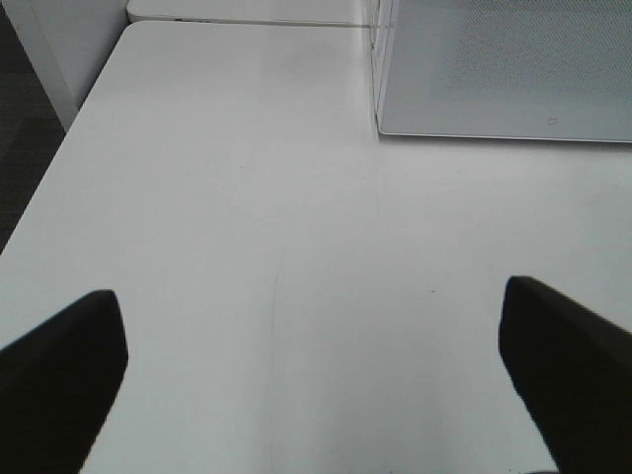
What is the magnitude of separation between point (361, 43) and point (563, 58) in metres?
0.290

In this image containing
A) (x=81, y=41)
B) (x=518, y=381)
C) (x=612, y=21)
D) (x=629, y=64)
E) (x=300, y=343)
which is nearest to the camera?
(x=518, y=381)

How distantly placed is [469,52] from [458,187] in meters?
0.129

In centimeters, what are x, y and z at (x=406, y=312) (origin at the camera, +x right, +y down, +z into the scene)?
(7.6, 8.0, 39.9)

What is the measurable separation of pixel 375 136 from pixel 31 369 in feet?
1.610

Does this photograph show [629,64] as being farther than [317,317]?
Yes

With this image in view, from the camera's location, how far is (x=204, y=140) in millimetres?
539

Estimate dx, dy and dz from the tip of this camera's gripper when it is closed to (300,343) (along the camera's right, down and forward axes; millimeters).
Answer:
(-10, 68, 260)

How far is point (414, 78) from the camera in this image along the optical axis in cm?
46.8

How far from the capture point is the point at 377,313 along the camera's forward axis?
0.398 metres

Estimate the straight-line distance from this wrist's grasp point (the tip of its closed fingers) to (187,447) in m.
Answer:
0.258

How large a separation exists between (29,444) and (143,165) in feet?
1.502

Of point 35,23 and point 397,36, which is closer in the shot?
point 397,36

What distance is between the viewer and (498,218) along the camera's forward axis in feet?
1.535

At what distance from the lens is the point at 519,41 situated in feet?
1.452

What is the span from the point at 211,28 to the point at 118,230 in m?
0.374

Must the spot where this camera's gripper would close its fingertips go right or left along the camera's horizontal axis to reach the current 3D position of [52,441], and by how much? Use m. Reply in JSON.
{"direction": "left", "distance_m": 0.048}

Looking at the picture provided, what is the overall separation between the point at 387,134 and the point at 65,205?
13.41 inches

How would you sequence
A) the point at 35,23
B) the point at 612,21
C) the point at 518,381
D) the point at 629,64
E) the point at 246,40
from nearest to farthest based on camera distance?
1. the point at 518,381
2. the point at 612,21
3. the point at 629,64
4. the point at 35,23
5. the point at 246,40

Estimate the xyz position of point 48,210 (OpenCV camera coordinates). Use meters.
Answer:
(-0.253, -0.004, 0.470)

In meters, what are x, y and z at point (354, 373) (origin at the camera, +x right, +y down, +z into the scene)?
(0.030, 0.118, 0.365)

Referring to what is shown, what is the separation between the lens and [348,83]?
0.614 metres

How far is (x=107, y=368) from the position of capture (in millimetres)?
112

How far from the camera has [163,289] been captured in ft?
1.350

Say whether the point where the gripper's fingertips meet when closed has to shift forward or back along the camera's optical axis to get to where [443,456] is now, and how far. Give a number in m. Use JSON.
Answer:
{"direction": "forward", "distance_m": 0.207}

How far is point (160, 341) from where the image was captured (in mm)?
381

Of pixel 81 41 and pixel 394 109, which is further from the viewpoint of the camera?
pixel 81 41
